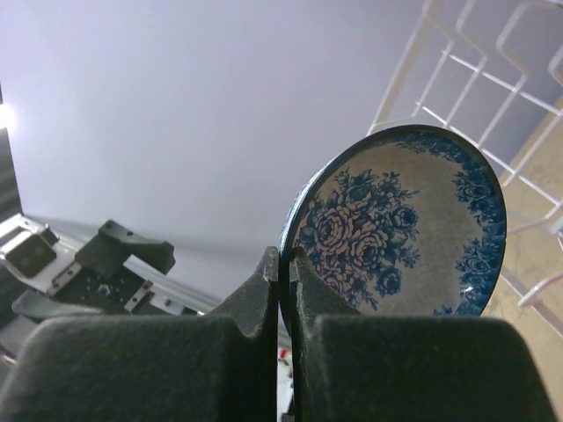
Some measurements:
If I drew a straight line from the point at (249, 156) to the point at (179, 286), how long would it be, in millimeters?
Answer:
Around 435mm, point to point.
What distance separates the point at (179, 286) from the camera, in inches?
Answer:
The point at (179, 286) sits about 34.9in away.
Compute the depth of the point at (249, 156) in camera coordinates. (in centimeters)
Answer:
I'd say 63.5cm.
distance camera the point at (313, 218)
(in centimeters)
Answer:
I'd say 15.6cm.
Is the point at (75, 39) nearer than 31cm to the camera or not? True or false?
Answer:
false
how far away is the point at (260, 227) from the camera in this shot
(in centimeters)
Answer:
Looks like 71.2cm.
